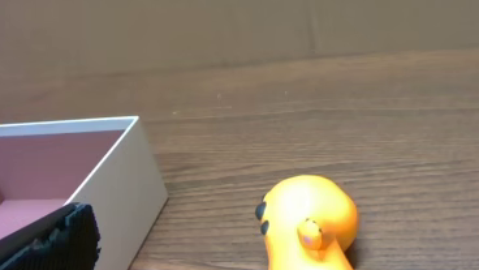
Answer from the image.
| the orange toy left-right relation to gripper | Right. |
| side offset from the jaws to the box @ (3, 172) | Left 28.2 centimeters. |
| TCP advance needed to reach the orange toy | 14.2 centimeters. |
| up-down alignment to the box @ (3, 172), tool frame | Down 18.6 centimeters. |
